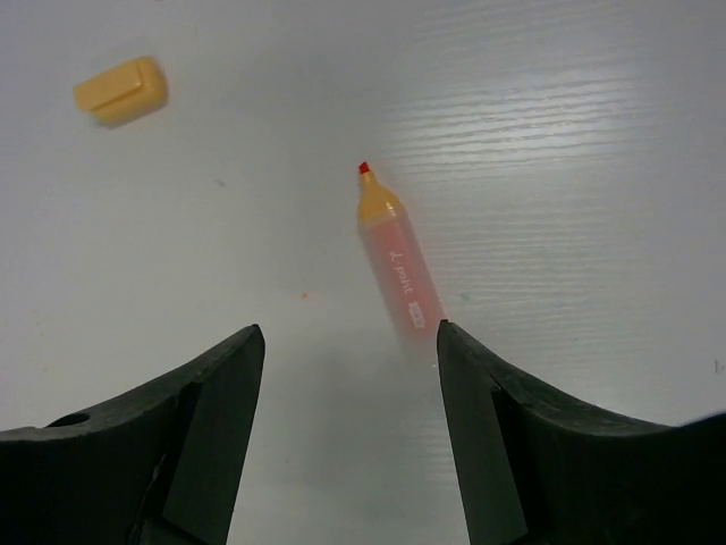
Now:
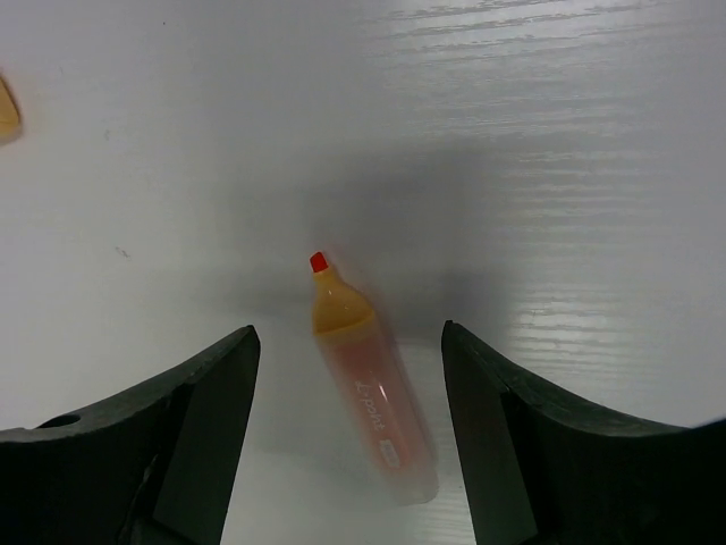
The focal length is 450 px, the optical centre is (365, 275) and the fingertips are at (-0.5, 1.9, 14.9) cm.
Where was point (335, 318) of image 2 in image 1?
[374, 207]
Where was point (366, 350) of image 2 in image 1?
[398, 231]
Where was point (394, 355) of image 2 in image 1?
[418, 241]
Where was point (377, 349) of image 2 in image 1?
[405, 232]
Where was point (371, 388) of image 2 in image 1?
[402, 258]
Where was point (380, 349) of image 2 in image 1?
[408, 232]
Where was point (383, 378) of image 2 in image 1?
[411, 254]
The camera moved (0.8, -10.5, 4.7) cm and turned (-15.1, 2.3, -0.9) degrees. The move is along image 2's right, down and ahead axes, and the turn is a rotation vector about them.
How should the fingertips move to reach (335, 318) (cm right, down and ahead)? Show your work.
Same point in image 1: (374, 207)
Lens distortion: small
With the camera's turn undone = (374, 207) rotated by (15.1, -2.3, 0.9) degrees = (358, 78)
Shift in y = 78 - 318 = -240 px
Pixels from centre = 78 - 275 = -197 px
Depth = (focal length * move down - pixels from centre * move ahead) / shift = (450 * (-10.5) - (-197) * 4.7) / (-240) = (-4725 - (-925.9)) / (-240) = -3799.1 / (-240) = 15.8 cm
Right of the camera = (x - centre x) * depth / focal length = (335 - 365) * 15.8 / 450 = -1.1 cm
Down from the camera = (y - centre y) * depth / focal length = (318 - 275) * 15.8 / 450 = 1.5 cm
Offset = (right, down, depth) - fingertips = (-1.1, 1.5, 15.8) - (-0.5, 1.9, 14.9) = (-0.6, -0.4, 0.9) cm
Is that point where the fingertips would close? maybe
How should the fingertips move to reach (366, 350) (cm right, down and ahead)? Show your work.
Same point in image 1: (398, 231)
Lens distortion: small
With the camera's turn undone = (398, 231) rotated by (15.1, -2.3, 0.9) degrees = (383, 106)
Shift in y = 106 - 350 = -244 px
Pixels from centre = 106 - 275 = -169 px
Depth = (focal length * move down - pixels from centre * move ahead) / shift = (450 * (-10.5) - (-169) * 4.7) / (-244) = (-4725 - (-794.3)) / (-244) = -3930.7 / (-244) = 16.1 cm
Right of the camera = (x - centre x) * depth / focal length = (366 - 365) * 16.1 / 450 = 0.0 cm
Down from the camera = (y - centre y) * depth / focal length = (350 - 275) * 16.1 / 450 = 2.7 cm
Offset = (right, down, depth) - fingertips = (0.0, 2.7, 16.1) - (-0.5, 1.9, 14.9) = (0.5, 0.8, 1.2) cm
Is that point where the fingertips would close? maybe
